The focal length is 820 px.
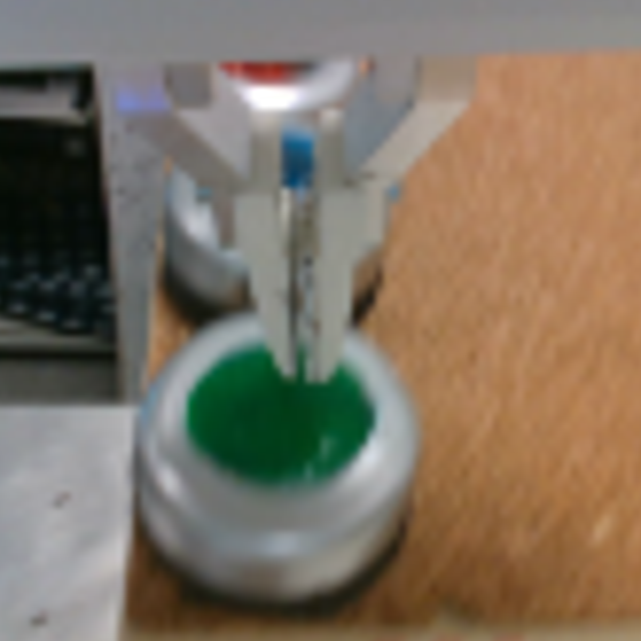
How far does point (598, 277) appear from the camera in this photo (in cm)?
29.0

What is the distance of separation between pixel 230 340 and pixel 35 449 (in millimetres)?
557

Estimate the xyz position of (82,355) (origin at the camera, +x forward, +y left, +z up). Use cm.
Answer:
(169.8, 48.9, -7.2)

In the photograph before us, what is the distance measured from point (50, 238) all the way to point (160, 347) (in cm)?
163.0

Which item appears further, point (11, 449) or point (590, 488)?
point (11, 449)

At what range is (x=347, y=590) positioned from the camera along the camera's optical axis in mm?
199

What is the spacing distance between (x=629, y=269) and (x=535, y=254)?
0.034m

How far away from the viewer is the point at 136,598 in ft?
0.650

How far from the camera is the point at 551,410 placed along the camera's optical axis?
0.249 m

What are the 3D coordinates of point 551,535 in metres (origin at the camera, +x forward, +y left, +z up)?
(0.221, -0.062, -0.058)

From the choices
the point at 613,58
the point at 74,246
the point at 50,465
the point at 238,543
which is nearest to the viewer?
the point at 238,543

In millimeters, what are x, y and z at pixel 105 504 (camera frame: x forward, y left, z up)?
(680, 176, -151)

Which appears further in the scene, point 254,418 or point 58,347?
point 58,347

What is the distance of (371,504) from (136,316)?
4.093 feet

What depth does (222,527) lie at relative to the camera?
0.581 feet

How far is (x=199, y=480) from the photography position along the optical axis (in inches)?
7.10

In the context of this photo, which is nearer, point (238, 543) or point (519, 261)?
point (238, 543)

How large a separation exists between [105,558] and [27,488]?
92mm

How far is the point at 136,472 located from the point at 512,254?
16.2 cm

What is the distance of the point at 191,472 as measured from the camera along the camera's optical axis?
18.1 centimetres

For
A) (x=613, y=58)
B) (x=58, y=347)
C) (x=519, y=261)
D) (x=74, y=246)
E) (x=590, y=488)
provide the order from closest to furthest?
(x=590, y=488), (x=519, y=261), (x=613, y=58), (x=58, y=347), (x=74, y=246)

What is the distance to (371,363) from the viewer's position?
20.7 centimetres

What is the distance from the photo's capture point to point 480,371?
0.256 metres
